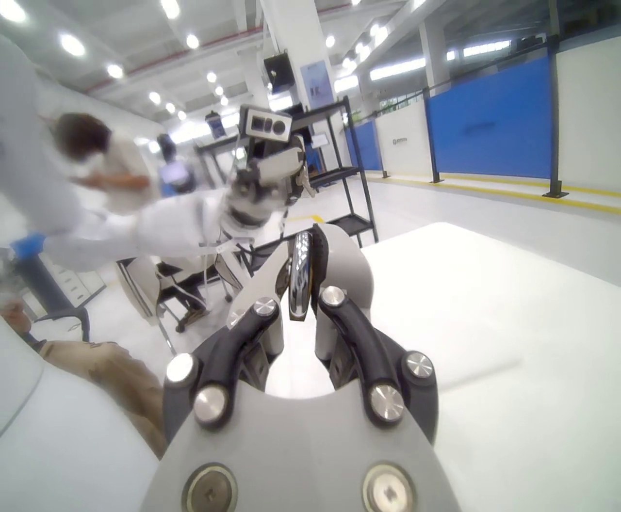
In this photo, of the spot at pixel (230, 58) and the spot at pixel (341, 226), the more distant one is the spot at pixel (230, 58).
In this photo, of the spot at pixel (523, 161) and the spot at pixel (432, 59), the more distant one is the spot at pixel (432, 59).
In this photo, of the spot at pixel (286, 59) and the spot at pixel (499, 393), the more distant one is the spot at pixel (286, 59).
